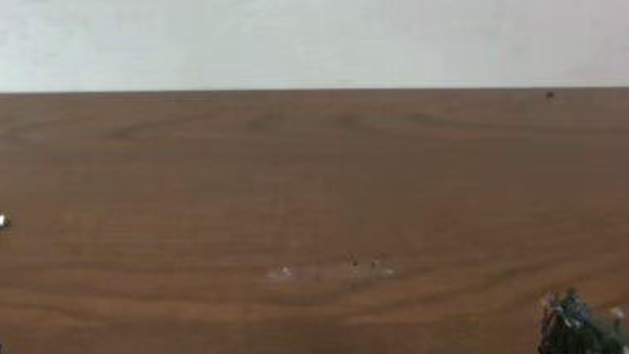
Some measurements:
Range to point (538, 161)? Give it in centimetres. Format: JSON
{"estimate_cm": 49.7}
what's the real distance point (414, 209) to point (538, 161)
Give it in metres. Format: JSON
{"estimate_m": 0.145}
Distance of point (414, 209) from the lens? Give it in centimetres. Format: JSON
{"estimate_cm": 42.4}
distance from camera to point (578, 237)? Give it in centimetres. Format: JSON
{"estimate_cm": 40.6}
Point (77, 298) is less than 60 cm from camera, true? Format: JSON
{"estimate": true}
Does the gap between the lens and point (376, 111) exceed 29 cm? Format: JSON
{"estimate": true}
